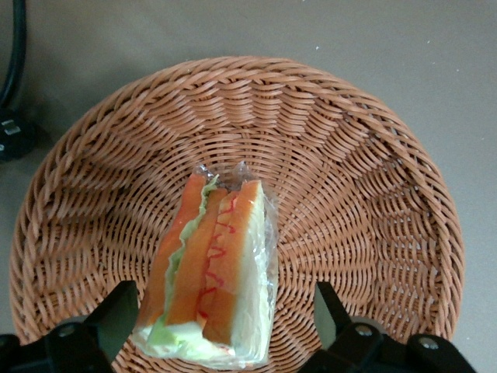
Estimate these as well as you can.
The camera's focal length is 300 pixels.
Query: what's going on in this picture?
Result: a gripper with two black fingers is over a round woven basket that has a packaged hot dog style sandwich in it, on a grey surface.
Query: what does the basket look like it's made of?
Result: woven wicker or rattan
Query: Estimate the camera's range to the basket at [365, 179]. In meters, please.
Result: 0.221 m
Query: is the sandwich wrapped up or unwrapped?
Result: it's wrapped up in clear plastic.
Query: Up or down from the gripper's aim in the wrist cam: how far to the sandwich at [213, 268] in meters?
Result: Up by 0.022 m
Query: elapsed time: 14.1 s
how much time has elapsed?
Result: 14.1 seconds
Query: Is the basket at [365, 179] located at the right of the gripper, in this picture? True or false?
Result: True
